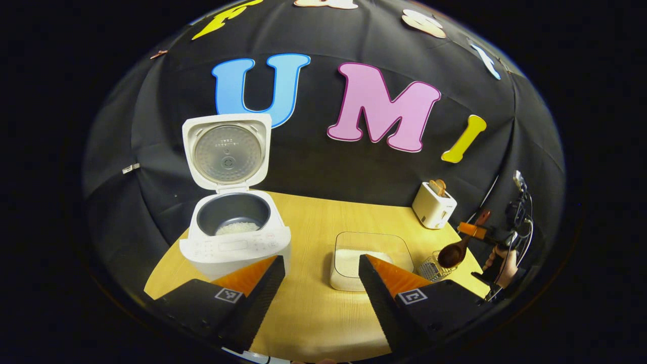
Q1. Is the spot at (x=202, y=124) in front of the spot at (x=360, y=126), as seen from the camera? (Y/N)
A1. Y

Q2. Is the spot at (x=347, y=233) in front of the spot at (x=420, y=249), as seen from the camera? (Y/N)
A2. Y

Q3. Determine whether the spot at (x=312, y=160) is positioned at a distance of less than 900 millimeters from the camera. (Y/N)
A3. Y

